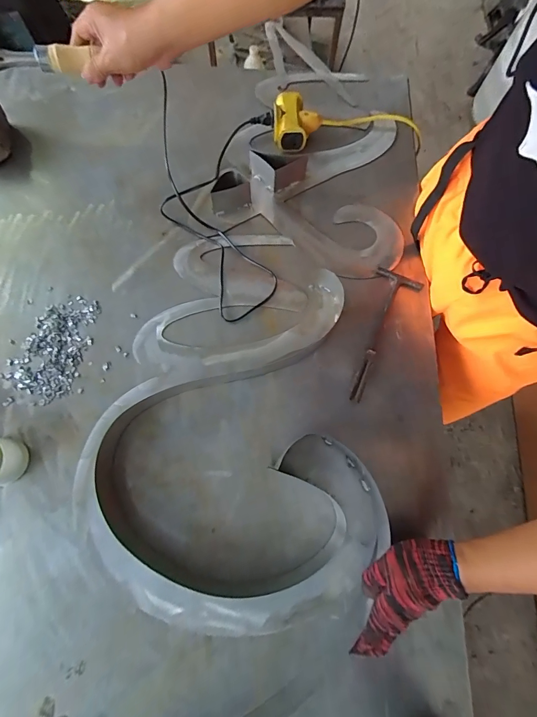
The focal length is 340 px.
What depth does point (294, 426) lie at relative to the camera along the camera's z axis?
0.50 meters

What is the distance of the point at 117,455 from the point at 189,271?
0.30 m

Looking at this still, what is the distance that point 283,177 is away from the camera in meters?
0.60

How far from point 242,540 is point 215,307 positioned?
33.7cm

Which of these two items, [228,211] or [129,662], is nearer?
[129,662]

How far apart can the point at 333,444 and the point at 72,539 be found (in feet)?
1.23

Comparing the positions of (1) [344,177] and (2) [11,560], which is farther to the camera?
(1) [344,177]

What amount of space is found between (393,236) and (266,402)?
353 millimetres

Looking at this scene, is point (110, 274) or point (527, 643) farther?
point (527, 643)

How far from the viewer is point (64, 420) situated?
503mm

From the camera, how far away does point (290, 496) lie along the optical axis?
1.557ft

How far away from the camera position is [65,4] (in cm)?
157.2

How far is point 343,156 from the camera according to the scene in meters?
0.61

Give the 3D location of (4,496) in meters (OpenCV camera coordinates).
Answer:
(-0.359, 0.188, 0.469)

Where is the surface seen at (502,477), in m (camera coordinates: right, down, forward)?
(0.795, 0.403, 1.169)

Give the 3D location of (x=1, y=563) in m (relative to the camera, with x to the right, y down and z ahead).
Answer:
(-0.353, 0.271, 0.456)

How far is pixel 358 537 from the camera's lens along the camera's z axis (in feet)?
1.50

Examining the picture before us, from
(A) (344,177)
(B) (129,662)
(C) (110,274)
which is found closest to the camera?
(B) (129,662)

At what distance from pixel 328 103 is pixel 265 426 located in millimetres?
607

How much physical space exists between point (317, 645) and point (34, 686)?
0.35 meters

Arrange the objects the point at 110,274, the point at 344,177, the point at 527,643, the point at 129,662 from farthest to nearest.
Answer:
the point at 527,643, the point at 344,177, the point at 110,274, the point at 129,662

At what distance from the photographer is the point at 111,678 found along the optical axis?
0.42 m

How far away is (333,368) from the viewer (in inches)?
20.42
